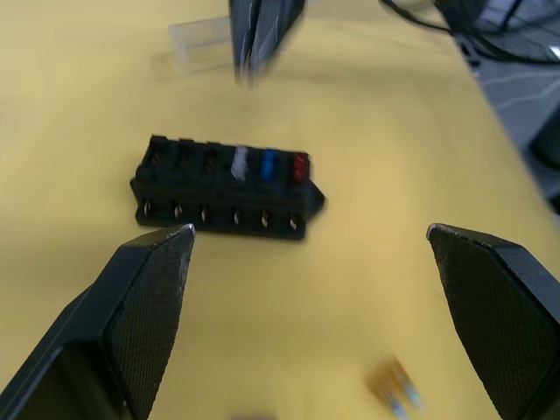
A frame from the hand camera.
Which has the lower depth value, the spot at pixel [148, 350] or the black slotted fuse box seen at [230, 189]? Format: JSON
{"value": "spot at pixel [148, 350]"}

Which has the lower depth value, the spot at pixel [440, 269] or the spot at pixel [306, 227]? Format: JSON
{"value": "spot at pixel [440, 269]"}

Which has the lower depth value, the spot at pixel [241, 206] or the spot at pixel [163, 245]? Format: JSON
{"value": "spot at pixel [163, 245]"}

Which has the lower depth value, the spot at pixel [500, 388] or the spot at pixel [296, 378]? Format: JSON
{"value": "spot at pixel [500, 388]"}

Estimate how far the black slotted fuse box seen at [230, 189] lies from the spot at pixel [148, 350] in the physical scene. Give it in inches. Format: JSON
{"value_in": 4.4}

